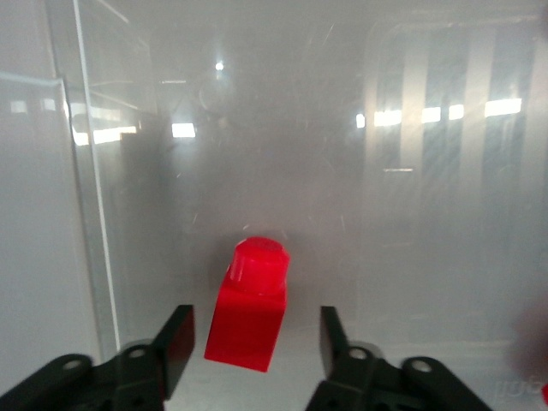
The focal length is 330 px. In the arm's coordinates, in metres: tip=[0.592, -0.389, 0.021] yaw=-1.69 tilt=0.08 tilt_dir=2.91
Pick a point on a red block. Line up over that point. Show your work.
Red block: pixel (252, 300)
Going straight down, the gripper lands at: (255, 334)
Error right in the picture ≈ 0.000 m
Error up in the picture ≈ 0.025 m
Picture right, in the arm's axes = (cos(yaw), sin(yaw)) = (cos(-1.69), sin(-1.69)) = (-0.119, -0.993)
Picture up, in the arm's axes = (-sin(yaw), cos(yaw)) = (0.993, -0.119)
Move = error right · picture right + error up · picture up = 0.000 · (-0.119, -0.993) + 0.025 · (0.993, -0.119) = (0.025, -0.003) m
Goal = tip + move = (0.592, -0.389) + (0.025, -0.003) = (0.617, -0.392) m
Distance to move = √(0.025² + (-0.003)²) = 0.025 m
Already lined up (within 0.02 m)? 0.025 ≥ 0.02, so no
